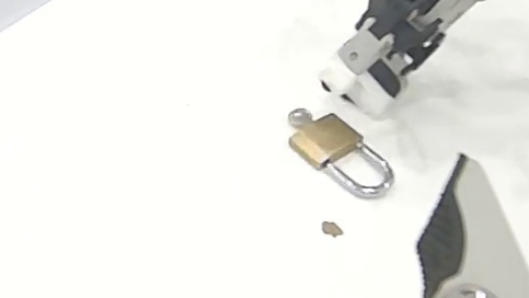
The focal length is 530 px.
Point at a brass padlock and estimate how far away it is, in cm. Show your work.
Position in the image: (325, 140)
Endpoints: (290, 114), (387, 190)
Size in the image = √((387 − 290)² + (190 − 114)²) = 123 px
Real size ≈ 9.2 cm
Distance = focal length × real size ÷ size in the image = 530 × 9.2 ÷ 123 = 39.6 cm
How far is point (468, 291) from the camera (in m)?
0.089
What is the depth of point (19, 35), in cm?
48.6
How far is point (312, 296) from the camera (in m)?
0.302
